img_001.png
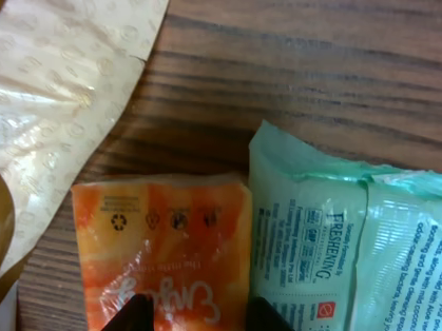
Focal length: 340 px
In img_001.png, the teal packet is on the right.
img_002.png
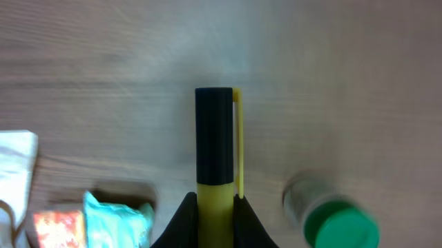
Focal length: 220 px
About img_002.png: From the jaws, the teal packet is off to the left as seen in the photo.
